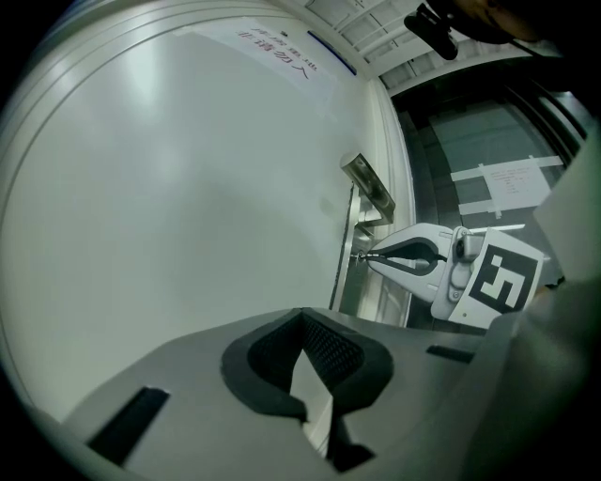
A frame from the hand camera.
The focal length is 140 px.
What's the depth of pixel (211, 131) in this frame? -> 106 millimeters
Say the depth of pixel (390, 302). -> 231 millimeters
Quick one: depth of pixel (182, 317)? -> 88 millimeters
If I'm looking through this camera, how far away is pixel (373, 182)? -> 146 millimeters
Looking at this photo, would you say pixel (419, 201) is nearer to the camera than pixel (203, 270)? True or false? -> false
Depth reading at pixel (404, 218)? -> 284 millimeters
